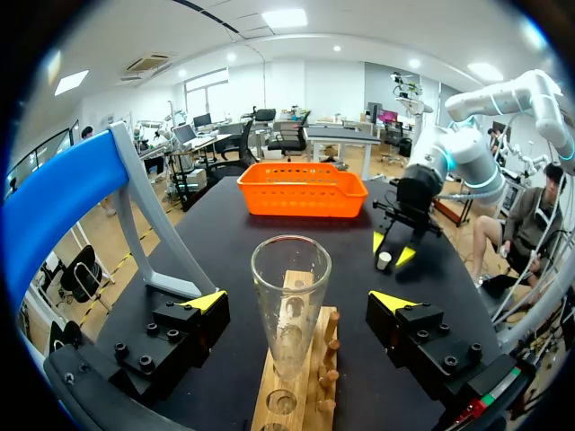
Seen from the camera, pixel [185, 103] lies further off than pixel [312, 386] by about 4.282 metres.
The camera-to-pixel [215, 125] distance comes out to 4.459 metres.
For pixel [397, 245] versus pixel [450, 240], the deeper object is pixel [450, 240].
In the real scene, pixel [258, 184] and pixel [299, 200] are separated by 0.096 metres, point to point.
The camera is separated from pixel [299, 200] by 0.416 metres.
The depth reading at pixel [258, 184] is 0.394 metres.
